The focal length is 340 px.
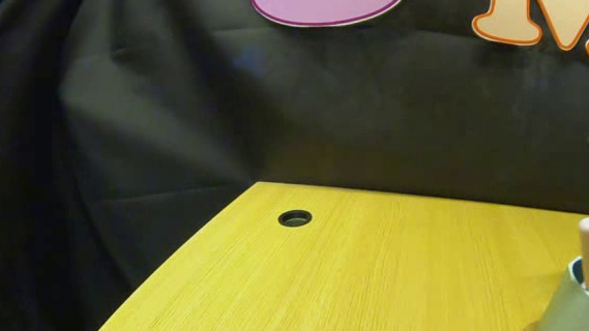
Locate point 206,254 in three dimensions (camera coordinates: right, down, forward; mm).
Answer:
(-132, 136, 451)

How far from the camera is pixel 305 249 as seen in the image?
44.1 cm

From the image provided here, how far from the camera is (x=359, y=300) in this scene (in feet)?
1.079

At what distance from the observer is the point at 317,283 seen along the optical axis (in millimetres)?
367

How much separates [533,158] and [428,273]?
0.330m

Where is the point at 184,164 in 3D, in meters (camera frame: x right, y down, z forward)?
(-0.218, -0.010, 0.633)

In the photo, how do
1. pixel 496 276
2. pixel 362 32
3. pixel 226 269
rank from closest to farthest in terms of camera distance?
pixel 496 276
pixel 226 269
pixel 362 32

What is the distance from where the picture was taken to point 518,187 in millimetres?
507

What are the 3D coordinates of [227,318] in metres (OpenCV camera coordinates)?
(-0.085, 0.181, 0.326)

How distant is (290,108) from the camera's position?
588mm

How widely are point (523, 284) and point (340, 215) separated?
30.7cm

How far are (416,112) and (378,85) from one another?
0.083 m

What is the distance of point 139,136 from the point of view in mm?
611

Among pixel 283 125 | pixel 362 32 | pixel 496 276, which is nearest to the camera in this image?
pixel 496 276

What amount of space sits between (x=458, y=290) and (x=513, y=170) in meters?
0.315

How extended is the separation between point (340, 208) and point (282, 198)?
116mm

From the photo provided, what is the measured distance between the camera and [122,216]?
0.669 m

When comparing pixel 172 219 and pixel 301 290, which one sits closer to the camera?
pixel 301 290

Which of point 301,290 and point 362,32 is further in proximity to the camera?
point 362,32

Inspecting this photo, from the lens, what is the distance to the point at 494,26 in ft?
1.367

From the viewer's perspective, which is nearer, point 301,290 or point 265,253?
point 301,290

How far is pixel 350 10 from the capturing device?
1.579 ft

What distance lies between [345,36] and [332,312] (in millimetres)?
461
